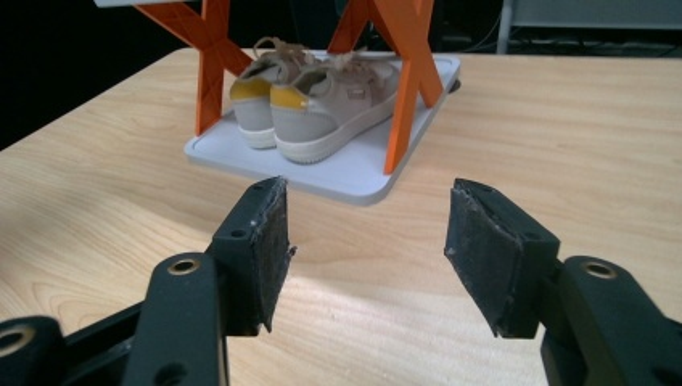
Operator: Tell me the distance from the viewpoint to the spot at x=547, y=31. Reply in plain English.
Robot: I'd say 176.2 centimetres.
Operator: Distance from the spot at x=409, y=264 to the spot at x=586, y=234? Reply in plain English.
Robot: That's roughly 11.8 centimetres.
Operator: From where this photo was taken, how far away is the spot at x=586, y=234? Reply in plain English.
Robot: Maybe 22.9 centimetres.
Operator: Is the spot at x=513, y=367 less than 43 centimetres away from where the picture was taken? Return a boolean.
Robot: True
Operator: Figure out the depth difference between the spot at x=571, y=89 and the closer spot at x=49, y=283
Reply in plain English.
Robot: 6.7 centimetres.
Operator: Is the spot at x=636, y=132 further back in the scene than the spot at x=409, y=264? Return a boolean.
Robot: True
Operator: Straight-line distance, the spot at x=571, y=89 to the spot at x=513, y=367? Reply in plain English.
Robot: The distance is about 29.8 centimetres.
